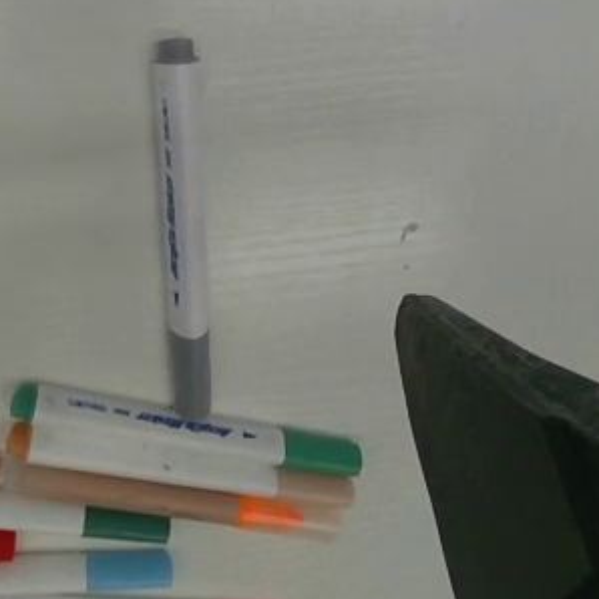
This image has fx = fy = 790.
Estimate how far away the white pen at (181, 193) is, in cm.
25.5
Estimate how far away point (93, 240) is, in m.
0.243
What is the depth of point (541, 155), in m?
0.264
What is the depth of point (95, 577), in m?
0.269
